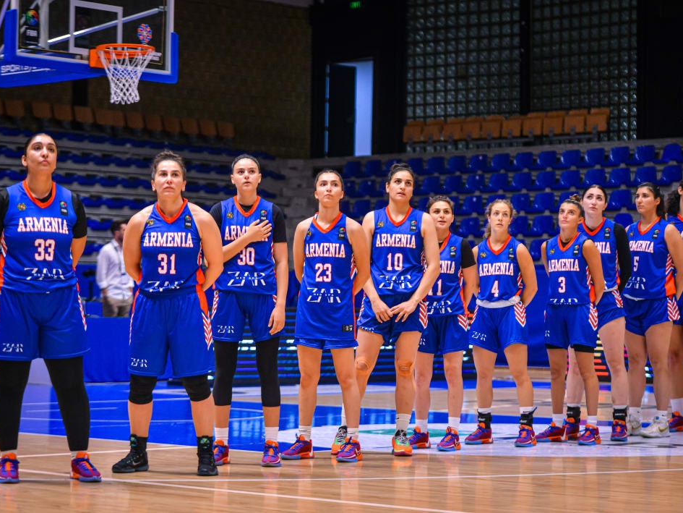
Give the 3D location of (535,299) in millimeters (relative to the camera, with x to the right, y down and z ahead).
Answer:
(3212, 719, 17084)

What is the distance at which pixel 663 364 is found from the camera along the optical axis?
9032 mm

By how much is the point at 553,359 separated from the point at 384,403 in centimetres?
386

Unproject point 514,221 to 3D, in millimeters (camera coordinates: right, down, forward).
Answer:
(3472, -694, 20629)

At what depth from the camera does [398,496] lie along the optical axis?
18.4 ft

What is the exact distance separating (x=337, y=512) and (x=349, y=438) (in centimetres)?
212

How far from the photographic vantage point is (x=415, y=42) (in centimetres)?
2522

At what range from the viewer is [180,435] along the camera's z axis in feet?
28.6

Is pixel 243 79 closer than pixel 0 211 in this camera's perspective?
No

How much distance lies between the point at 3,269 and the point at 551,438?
4771mm

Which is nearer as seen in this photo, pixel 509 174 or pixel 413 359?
pixel 413 359

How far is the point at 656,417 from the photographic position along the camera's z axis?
353 inches

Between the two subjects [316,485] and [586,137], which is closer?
[316,485]

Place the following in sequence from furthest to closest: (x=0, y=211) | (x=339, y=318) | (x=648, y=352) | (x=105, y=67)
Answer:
1. (x=105, y=67)
2. (x=648, y=352)
3. (x=339, y=318)
4. (x=0, y=211)

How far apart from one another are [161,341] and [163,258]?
508 millimetres

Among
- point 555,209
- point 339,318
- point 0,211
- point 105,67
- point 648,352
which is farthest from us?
point 555,209

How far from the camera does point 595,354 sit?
16.2 m

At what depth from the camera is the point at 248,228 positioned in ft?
22.7

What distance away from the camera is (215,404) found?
698 centimetres

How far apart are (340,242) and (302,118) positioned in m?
20.2

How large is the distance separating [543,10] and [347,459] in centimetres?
1800

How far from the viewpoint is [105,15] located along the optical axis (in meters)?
13.9

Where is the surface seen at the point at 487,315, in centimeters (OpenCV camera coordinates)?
(120, 49, 849)
